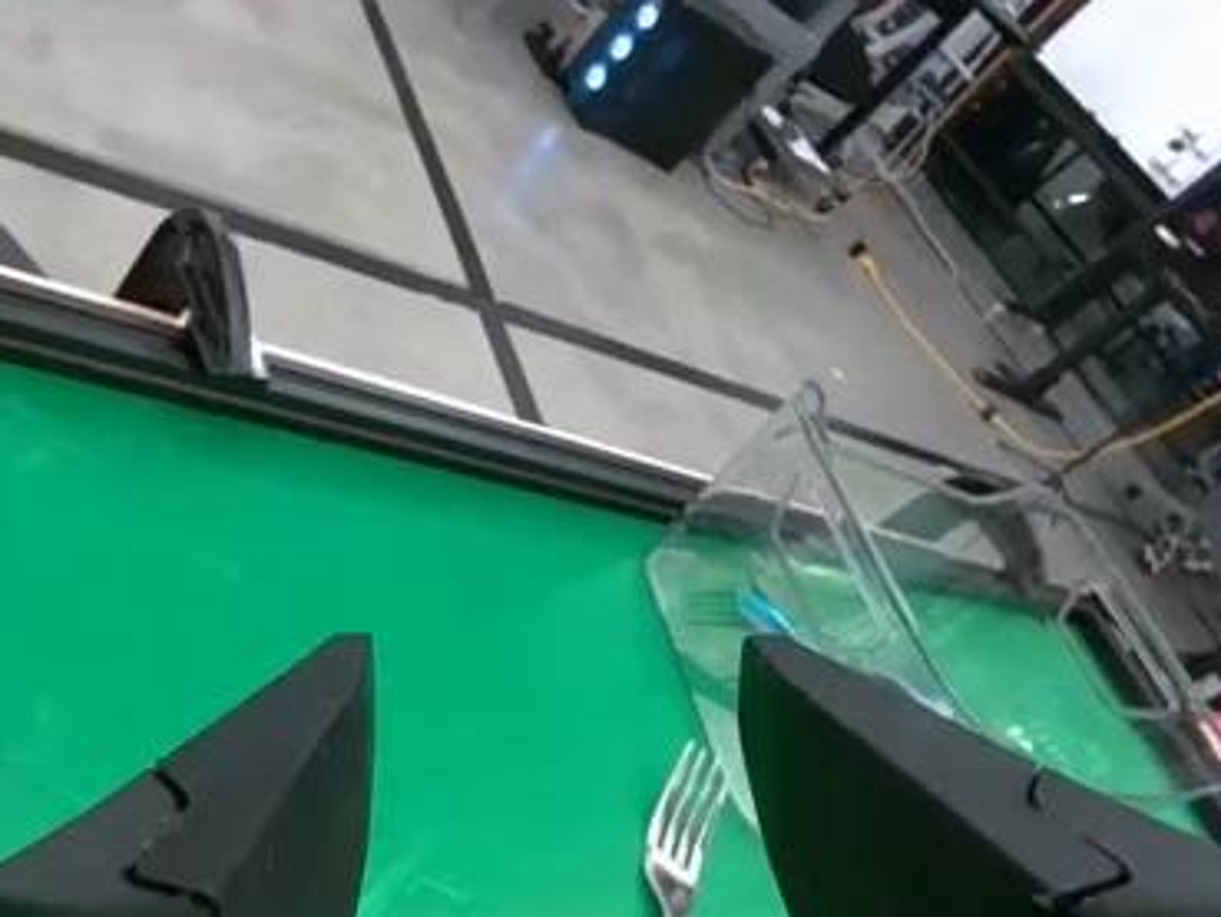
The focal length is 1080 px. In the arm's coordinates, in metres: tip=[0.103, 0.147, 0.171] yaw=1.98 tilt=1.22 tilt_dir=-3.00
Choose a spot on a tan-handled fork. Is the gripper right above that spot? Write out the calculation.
Tan-handled fork: pixel (689, 802)
Spot straight below the gripper: below the picture
Offset right in the picture ~ 0.218 m
Offset up in the picture ~ 0.138 m
Picture right, in the arm's axes = (cos(yaw), sin(yaw)) = (cos(1.98), sin(1.98)) = (-0.398, 0.917)
Picture up, in the arm's axes = (-sin(yaw), cos(yaw)) = (-0.917, -0.398)
Move = offset right * picture right + offset up * picture up = 0.218 * (-0.398, 0.917) + 0.138 * (-0.917, -0.398) = (-0.213, 0.145) m
Target = tip + move = (0.103, 0.147) + (-0.213, 0.145) = (-0.110, 0.292) m
Length of the move = sqrt((-0.213)**2 + 0.145**2) = 0.258 m
Lined up (within 0.02 m)? 0.258 >= 0.02, so no
